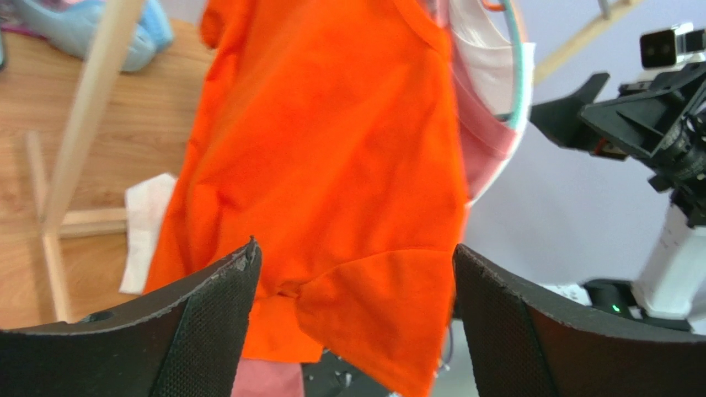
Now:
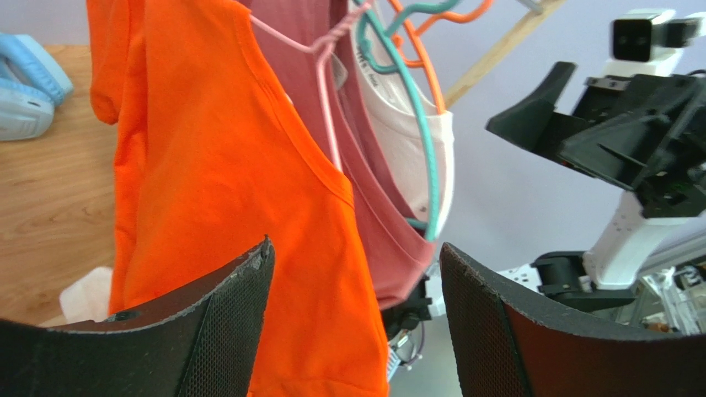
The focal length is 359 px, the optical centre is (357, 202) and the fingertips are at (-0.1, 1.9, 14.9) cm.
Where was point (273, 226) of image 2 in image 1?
[357, 101]
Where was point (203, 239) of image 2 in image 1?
[281, 125]
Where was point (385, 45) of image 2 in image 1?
out of view
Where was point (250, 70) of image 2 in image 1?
out of view
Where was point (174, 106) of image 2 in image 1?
[281, 12]
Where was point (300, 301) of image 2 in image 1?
[377, 169]
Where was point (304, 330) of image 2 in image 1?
[375, 199]
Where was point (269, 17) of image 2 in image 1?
out of view
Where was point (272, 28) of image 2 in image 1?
out of view
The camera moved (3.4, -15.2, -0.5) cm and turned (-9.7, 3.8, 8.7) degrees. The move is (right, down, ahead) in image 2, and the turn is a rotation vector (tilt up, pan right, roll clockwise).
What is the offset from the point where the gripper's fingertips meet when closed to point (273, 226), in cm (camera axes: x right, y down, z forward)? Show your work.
Same point in image 1: (357, 101)
Lens distortion: small
Corrected for the turn = (357, 101) rotated by (9.7, -3.8, -8.7) degrees = (311, 34)
Parallax in y = 34 - 226 = -192 px
Pixels from centre = 34 - 202 = -168 px
Depth = (focal length * move down - pixels from centre * move ahead) / parallax = (359 * (-15.2) - (-168) * (-0.5)) / (-192) = (-5456.8 - 84) / (-192) = -5540.8 / (-192) = 28.9 cm
Right of the camera = (x - centre x) * depth / focal length = (273 - 357) * 28.9 / 359 = -6.8 cm
Down from the camera = (y - centre y) * depth / focal length = (226 - 202) * 28.9 / 359 = 1.9 cm
Offset = (right, down, depth) - fingertips = (-6.8, 1.9, 28.9) - (-0.1, 1.9, 14.9) = (-6.7, 0.0, 14.0) cm
Between the fingers? no
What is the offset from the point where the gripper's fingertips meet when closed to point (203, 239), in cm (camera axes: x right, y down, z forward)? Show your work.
Same point in image 1: (281, 125)
Lens distortion: small
Corrected for the turn = (281, 125) rotated by (9.7, -3.8, -8.7) degrees = (235, 72)
Parallax in y = 72 - 239 = -167 px
Pixels from centre = 72 - 202 = -130 px
Depth = (focal length * move down - pixels from centre * move ahead) / parallax = (359 * (-15.2) - (-130) * (-0.5)) / (-167) = (-5456.8 - 65) / (-167) = -5521.8 / (-167) = 33.1 cm
Right of the camera = (x - centre x) * depth / focal length = (203 - 357) * 33.1 / 359 = -14.2 cm
Down from the camera = (y - centre y) * depth / focal length = (239 - 202) * 33.1 / 359 = 3.4 cm
Offset = (right, down, depth) - fingertips = (-14.2, 3.4, 33.1) - (-0.1, 1.9, 14.9) = (-14.1, 1.5, 18.2) cm
Between the fingers? no
